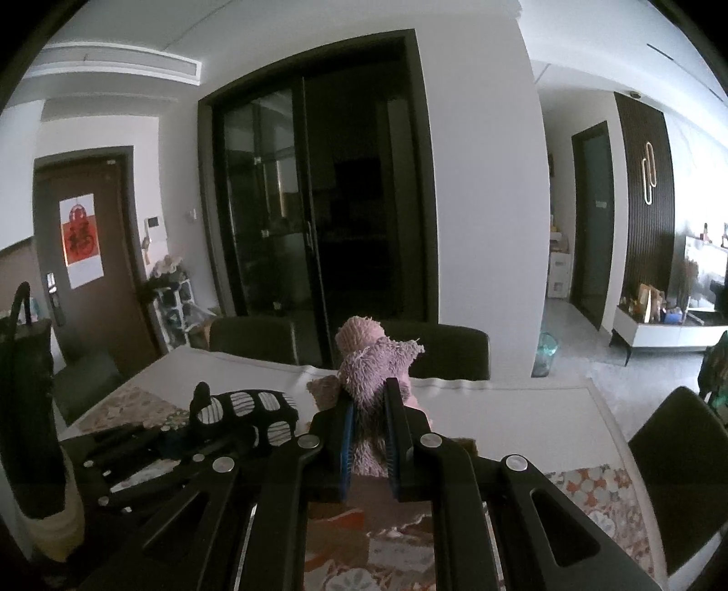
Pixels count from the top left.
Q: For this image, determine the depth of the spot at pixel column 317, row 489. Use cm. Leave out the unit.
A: 7
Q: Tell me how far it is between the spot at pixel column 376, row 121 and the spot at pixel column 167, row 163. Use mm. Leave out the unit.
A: 1716
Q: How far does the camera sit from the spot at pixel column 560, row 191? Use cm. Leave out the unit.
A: 278
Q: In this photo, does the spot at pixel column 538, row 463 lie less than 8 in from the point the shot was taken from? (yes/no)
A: no
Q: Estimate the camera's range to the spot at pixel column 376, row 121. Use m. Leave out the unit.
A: 1.33
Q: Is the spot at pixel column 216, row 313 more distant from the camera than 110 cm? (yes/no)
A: yes
